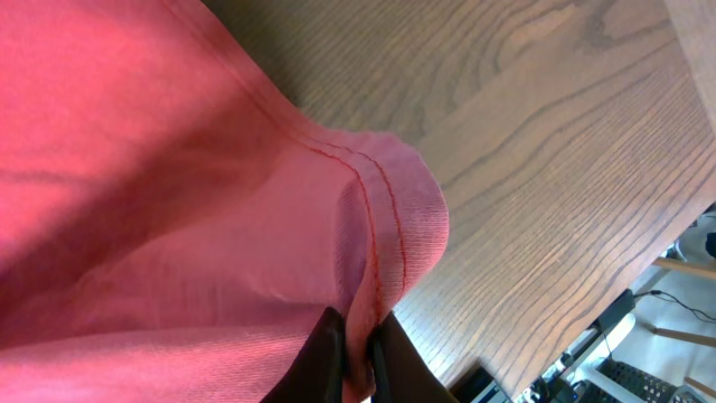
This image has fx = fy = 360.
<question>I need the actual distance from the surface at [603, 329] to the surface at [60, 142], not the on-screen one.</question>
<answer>1.764 m</answer>
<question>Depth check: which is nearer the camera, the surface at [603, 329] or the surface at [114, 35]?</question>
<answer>the surface at [114, 35]</answer>
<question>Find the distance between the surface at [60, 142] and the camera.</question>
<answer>0.217 m</answer>
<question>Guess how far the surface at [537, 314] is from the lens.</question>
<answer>0.347 m</answer>
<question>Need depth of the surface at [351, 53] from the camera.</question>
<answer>0.265 m</answer>
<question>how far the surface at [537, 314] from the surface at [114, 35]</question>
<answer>0.403 m</answer>
